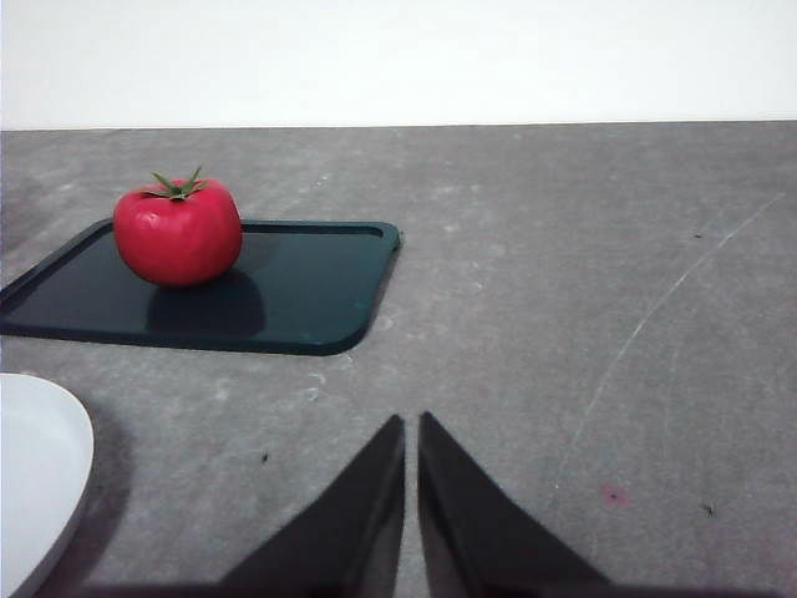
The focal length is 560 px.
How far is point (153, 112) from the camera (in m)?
0.743
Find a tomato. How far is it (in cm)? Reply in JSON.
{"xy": [178, 236], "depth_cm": 35.7}
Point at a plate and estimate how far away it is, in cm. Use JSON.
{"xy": [47, 436], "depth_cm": 28.1}
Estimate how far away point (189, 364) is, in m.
0.331
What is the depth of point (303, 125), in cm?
72.1
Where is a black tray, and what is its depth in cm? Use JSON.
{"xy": [300, 292], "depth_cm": 38.2}
